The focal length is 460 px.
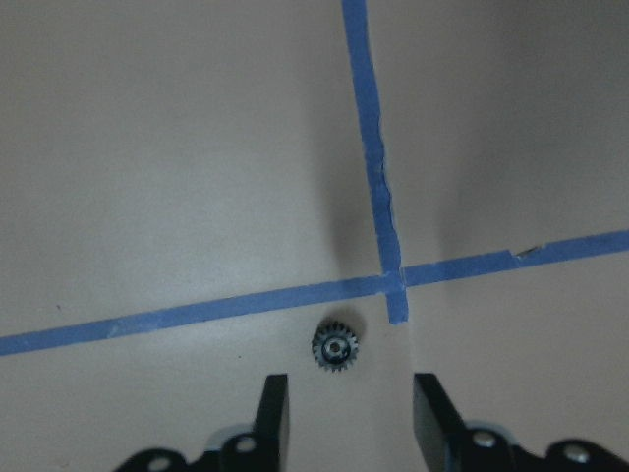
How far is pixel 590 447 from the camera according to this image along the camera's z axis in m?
0.10

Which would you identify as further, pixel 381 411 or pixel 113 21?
pixel 381 411

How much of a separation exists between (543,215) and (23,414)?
28.1cm

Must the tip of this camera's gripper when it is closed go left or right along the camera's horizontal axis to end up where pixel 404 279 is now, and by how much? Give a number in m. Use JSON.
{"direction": "right", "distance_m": 0.030}

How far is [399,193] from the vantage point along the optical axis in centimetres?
20.7

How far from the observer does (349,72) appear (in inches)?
7.70

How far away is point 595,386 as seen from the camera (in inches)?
8.96

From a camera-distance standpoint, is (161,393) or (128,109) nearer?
(128,109)

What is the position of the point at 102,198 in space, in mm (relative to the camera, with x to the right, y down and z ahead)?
(-100, -18, 213)

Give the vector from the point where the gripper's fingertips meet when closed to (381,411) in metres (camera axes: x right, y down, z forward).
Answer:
(0.022, 0.031, 0.073)

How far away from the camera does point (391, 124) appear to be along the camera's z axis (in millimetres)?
200

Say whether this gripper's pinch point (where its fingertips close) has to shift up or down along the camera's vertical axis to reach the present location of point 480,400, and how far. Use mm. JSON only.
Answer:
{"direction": "down", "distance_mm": 25}

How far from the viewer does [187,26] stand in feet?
0.64

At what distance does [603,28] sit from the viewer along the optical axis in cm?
18.9

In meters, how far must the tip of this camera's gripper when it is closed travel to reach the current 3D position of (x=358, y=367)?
0.07

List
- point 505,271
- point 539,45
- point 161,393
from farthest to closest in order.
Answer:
1. point 161,393
2. point 505,271
3. point 539,45

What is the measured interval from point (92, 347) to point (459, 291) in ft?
0.60

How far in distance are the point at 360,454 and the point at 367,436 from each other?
12mm

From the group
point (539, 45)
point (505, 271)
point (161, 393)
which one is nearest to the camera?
point (539, 45)

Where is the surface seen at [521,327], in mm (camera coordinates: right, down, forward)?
(100, 44, 221)

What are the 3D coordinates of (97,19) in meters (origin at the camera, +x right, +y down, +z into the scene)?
(-0.094, -0.094, 0.196)

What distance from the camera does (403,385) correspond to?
0.755 ft

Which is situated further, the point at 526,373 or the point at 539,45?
the point at 526,373

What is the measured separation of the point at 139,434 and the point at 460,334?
175 mm

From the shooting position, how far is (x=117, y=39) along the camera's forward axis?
197 millimetres

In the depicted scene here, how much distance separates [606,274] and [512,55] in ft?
0.36
